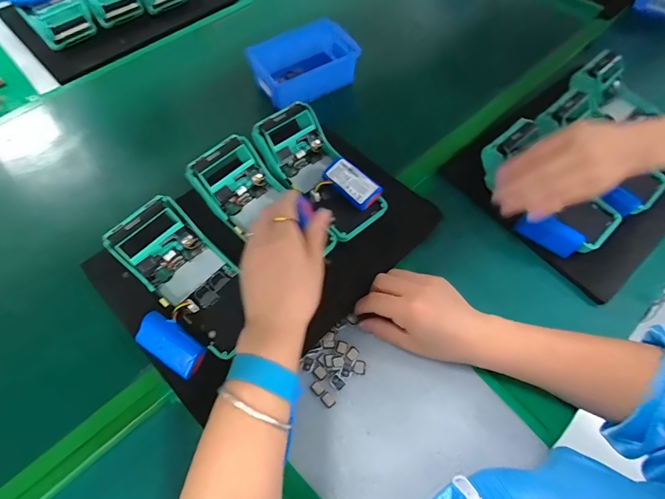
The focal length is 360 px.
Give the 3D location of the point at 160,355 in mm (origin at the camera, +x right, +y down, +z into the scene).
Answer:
(-164, 101, 341)

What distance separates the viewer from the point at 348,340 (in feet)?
1.26

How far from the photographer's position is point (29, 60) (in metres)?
0.58

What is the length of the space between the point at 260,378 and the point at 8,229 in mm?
439

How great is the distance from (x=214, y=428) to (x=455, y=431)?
229 mm

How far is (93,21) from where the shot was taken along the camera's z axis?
1.965ft

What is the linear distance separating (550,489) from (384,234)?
0.920ft

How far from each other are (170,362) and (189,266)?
10.1 cm

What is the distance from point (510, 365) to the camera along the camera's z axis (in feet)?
1.12

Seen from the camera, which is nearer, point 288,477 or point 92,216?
point 288,477

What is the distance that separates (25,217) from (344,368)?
0.48 m

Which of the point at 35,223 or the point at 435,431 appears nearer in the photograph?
the point at 435,431

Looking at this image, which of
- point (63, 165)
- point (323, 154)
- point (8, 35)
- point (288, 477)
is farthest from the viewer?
point (8, 35)

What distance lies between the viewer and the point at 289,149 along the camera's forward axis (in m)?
0.42

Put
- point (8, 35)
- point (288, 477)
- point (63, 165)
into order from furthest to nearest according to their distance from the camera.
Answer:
point (8, 35) → point (63, 165) → point (288, 477)

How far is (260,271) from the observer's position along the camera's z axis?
314 millimetres

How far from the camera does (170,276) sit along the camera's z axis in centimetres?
38.1

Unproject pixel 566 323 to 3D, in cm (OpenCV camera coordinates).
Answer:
(27.6, 8.7, 42.3)

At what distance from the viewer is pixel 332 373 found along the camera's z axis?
370 mm

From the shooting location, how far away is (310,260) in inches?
12.82

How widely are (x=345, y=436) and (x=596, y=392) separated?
0.23 metres

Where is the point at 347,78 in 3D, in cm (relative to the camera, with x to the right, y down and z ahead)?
(2.1, -25.0, 52.4)

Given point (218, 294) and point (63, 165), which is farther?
point (63, 165)
